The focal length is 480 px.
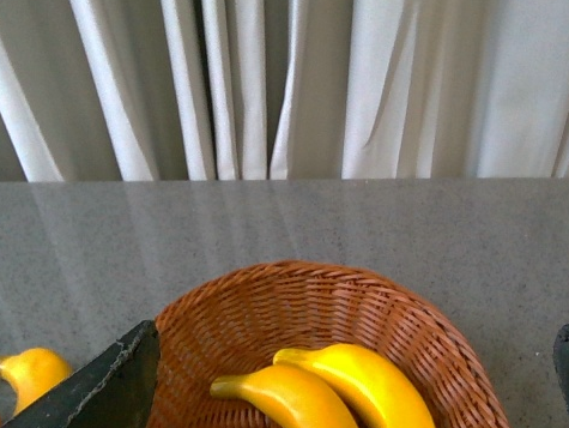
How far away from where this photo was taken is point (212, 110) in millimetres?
642

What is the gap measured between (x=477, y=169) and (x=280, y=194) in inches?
10.86

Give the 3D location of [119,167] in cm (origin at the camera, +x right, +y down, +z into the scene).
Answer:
(-24.0, -6.8, 71.4)

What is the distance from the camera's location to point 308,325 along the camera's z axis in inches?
15.44

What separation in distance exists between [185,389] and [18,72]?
1.563 feet

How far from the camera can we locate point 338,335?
0.39 metres

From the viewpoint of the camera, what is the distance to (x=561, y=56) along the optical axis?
52.7cm

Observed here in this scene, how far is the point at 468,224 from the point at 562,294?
0.14m

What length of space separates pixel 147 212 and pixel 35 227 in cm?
13.2

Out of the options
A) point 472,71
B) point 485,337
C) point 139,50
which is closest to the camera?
point 485,337

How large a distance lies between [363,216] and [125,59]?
0.35m

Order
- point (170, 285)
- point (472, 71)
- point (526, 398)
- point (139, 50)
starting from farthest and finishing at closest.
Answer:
point (139, 50), point (472, 71), point (170, 285), point (526, 398)

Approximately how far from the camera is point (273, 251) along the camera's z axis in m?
0.53

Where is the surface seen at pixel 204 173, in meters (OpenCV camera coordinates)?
(-0.111, -0.056, 0.677)

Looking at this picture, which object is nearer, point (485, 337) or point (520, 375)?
point (520, 375)

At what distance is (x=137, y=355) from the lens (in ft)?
0.28

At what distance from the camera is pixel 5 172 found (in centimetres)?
72.3

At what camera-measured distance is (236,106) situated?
0.62m

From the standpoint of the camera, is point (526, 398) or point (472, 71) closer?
point (526, 398)

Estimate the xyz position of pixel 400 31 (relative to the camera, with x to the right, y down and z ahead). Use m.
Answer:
(0.128, -0.201, 0.523)

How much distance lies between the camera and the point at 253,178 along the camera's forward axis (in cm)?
67.4

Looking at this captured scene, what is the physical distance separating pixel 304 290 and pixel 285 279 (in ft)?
0.06

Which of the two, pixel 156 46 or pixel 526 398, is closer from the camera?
pixel 526 398
